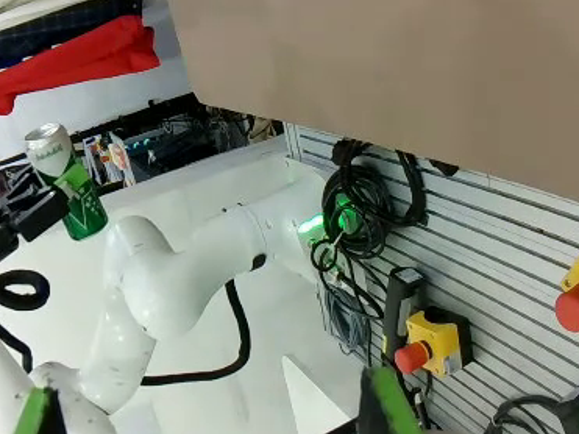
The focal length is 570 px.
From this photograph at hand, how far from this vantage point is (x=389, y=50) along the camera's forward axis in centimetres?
48.9

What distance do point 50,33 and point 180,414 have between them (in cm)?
147.2

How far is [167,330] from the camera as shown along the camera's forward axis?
85.0 cm

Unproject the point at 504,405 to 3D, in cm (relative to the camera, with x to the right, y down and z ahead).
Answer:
(30.5, 25.8, 71.6)

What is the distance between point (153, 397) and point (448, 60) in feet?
6.033

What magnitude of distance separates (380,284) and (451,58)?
0.555 meters

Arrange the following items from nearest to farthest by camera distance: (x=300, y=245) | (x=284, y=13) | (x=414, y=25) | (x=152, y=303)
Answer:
(x=414, y=25), (x=284, y=13), (x=152, y=303), (x=300, y=245)

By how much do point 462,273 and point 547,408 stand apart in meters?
0.214

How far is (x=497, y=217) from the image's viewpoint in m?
0.644

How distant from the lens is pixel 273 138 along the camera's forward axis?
7.814 feet

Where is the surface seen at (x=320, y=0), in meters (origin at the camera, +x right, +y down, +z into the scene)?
(0.036, -0.223, 0.554)

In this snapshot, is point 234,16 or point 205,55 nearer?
point 234,16

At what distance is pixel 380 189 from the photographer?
0.841 meters

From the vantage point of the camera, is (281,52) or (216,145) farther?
(216,145)

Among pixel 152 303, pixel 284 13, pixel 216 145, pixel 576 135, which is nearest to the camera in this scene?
pixel 576 135

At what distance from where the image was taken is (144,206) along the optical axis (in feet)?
6.508

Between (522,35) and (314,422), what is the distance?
3.679 ft

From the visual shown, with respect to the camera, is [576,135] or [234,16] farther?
[234,16]

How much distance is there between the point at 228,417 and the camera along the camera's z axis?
2.103 metres

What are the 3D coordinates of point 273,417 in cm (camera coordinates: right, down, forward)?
(-5.2, 81.7, 219.6)

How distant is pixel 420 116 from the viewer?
1.603 feet

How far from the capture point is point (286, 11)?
62.2cm

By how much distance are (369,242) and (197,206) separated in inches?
50.37
